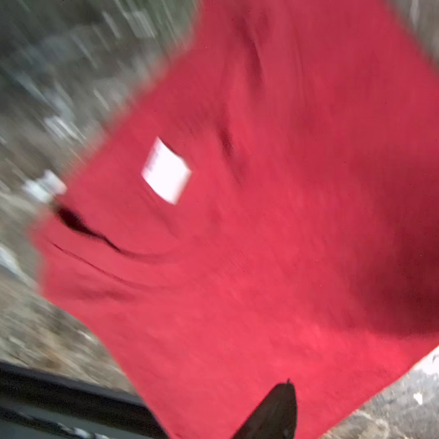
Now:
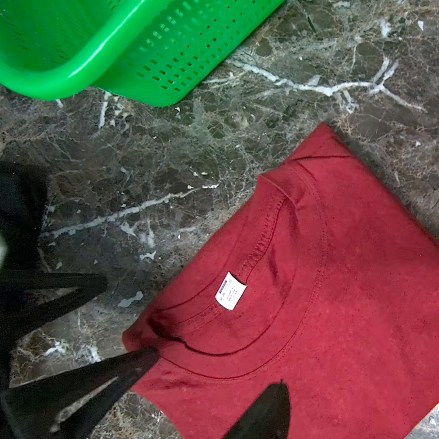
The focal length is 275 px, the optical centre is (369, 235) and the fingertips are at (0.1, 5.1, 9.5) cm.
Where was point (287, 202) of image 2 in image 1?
[244, 38]
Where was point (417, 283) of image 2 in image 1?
[434, 166]
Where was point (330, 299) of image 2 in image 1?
[306, 184]
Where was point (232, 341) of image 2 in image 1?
[168, 239]
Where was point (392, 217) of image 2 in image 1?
[403, 66]
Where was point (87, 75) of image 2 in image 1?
out of view
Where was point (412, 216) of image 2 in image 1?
[434, 66]
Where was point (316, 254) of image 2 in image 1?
[286, 118]
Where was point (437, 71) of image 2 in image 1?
out of view
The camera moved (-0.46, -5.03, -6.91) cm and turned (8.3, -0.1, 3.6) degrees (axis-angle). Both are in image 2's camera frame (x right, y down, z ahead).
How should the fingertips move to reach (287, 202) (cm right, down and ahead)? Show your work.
Same point in image 1: (244, 38)
Lens distortion: small
With the camera's turn undone = (244, 38) rotated by (-8.3, 0.1, -3.6) degrees = (245, 100)
Parallax in y = 100 − 202 = -102 px
Pixels from centre = 100 − 235 = -135 px
Depth = (focal length × move down − pixels from centre × move ahead) / parallax = (275 × (-5.03) − (-135) × (-6.91)) / (-102) = (-1383.25 − 932.85) / (-102) = -2316.1 / (-102) = 22.7 cm
Right of the camera ≈ -6.8 cm
Down from the camera ≈ -2.5 cm
From the fingertips = (right, down, depth) − fingertips = (-6.8, -2.5, 22.7) − (0.1, 5.1, 9.5) = (-6.9, -7.6, 13.2) cm
If I closed now, would that point be between the fingertips? no
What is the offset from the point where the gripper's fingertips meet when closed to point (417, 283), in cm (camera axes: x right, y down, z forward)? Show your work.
Same point in image 1: (434, 166)
Lens distortion: small, but non-square pixels can throw off triangulation
Estimated depth ≈ 21.8 cm
Right of the camera ≈ 3.8 cm
Down from the camera ≈ 3.5 cm
From the fingertips = (right, down, depth) − fingertips = (3.8, 3.5, 21.8) − (0.1, 5.1, 9.5) = (3.7, -1.6, 12.3) cm
If I closed now, would that point be between the fingertips? no
